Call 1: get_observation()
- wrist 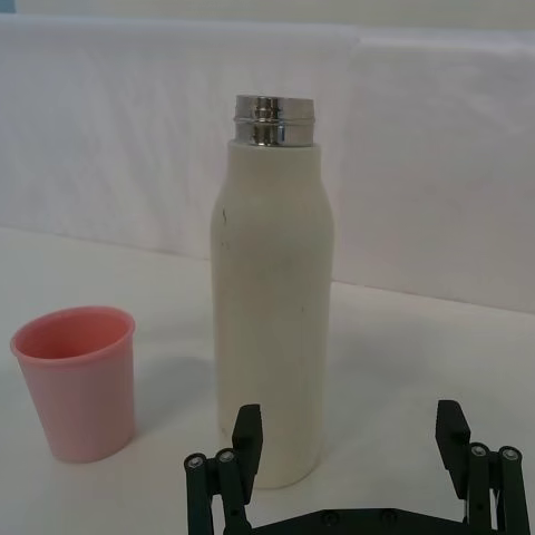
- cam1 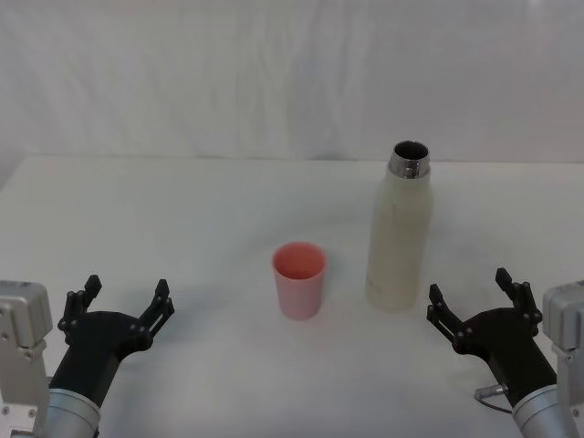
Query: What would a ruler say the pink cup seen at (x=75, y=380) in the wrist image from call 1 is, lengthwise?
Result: 0.100 m
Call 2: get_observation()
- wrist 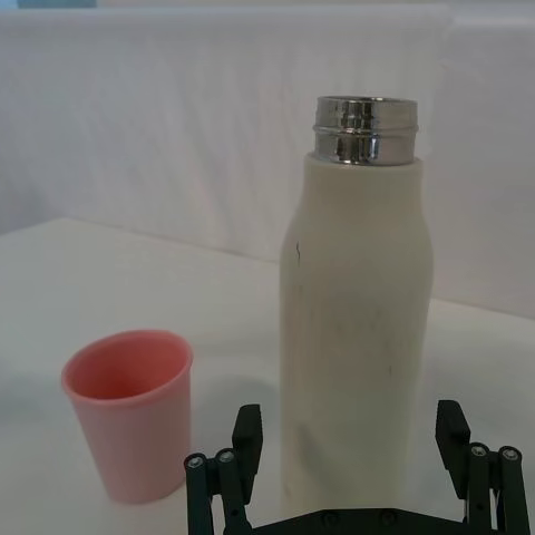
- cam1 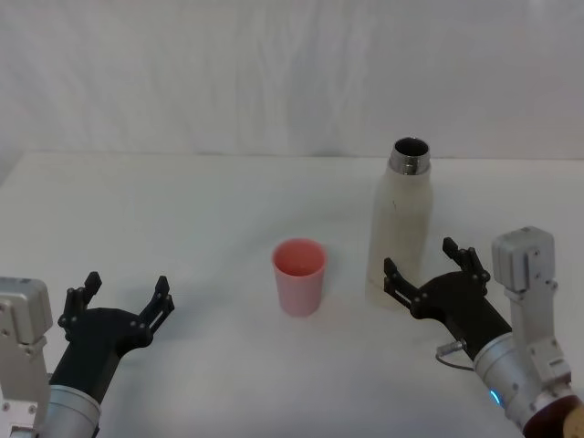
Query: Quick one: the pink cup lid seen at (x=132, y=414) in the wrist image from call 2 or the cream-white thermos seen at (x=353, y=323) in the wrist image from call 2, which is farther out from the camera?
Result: The pink cup lid
